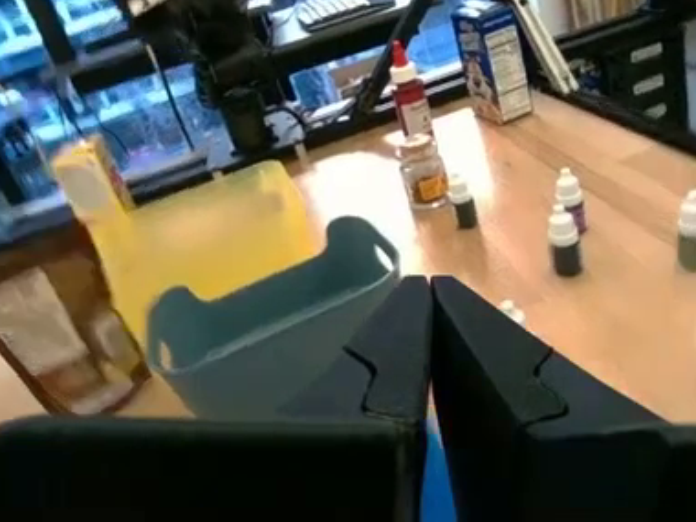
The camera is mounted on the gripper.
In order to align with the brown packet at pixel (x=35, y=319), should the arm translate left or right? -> left
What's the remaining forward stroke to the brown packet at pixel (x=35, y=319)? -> 0.216 m
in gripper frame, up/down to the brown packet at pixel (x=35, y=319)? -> down by 0.137 m
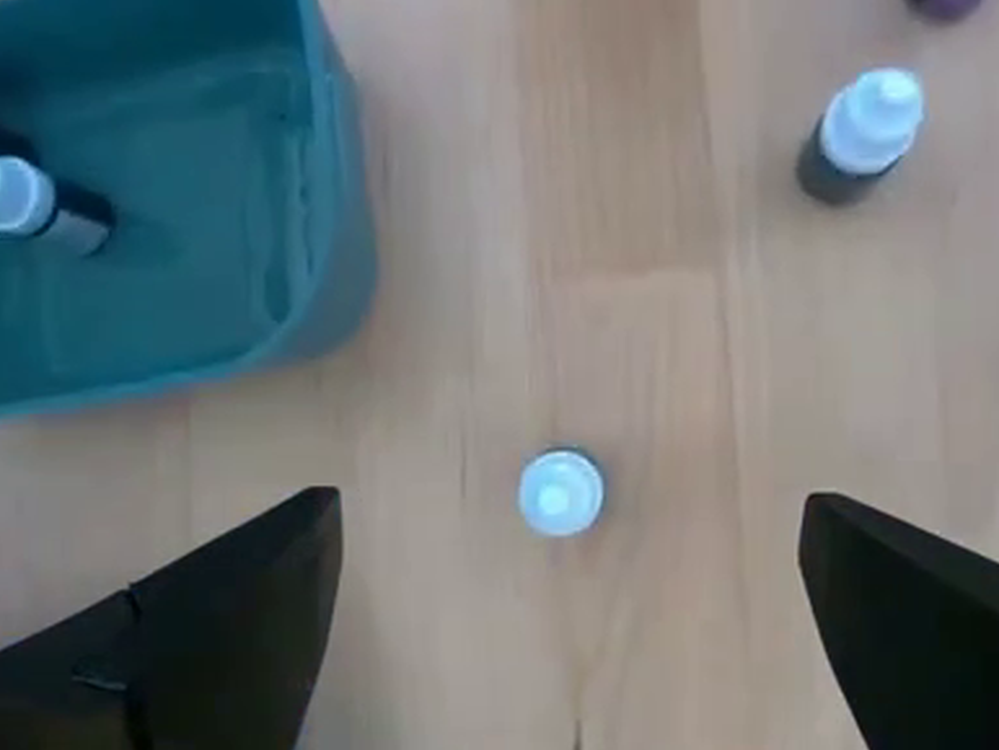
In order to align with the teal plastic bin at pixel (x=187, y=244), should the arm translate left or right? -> left
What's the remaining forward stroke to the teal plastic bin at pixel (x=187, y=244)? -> 0.129 m
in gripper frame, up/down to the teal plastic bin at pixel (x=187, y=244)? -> up by 0.013 m
